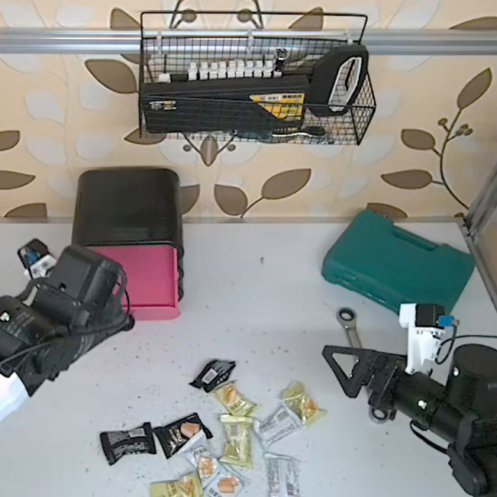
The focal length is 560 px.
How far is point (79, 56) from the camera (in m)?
0.974
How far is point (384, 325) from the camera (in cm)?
105.3
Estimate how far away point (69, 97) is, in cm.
102.9
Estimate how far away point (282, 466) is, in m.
0.876
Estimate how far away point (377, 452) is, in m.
0.906
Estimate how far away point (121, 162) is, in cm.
112.4
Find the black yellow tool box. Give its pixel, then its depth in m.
(292, 101), 0.833 m
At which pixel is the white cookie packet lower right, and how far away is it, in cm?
(283, 493), 84.6 cm
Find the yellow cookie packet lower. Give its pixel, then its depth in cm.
(167, 495), 83.7 cm
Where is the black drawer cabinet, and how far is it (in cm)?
(115, 206), 107.3 cm
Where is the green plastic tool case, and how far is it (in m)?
(383, 262), 1.089 m
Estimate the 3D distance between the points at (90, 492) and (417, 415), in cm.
49.1
